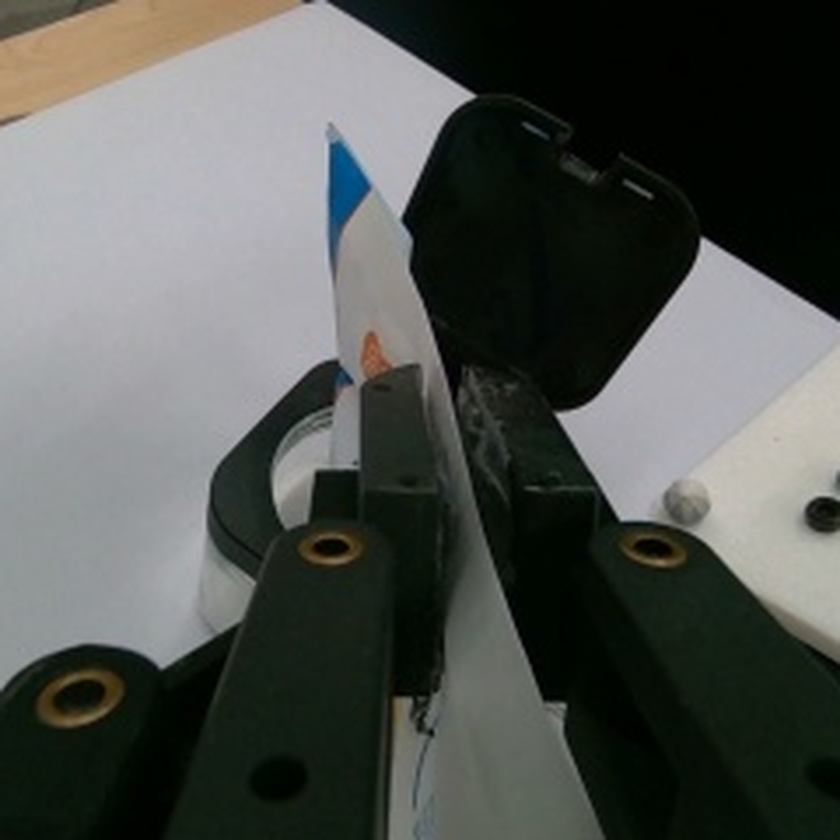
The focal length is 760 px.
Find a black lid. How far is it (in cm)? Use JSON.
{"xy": [554, 243], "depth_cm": 20.1}
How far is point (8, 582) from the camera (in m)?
0.25
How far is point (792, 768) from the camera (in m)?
0.05
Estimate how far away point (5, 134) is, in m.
0.38
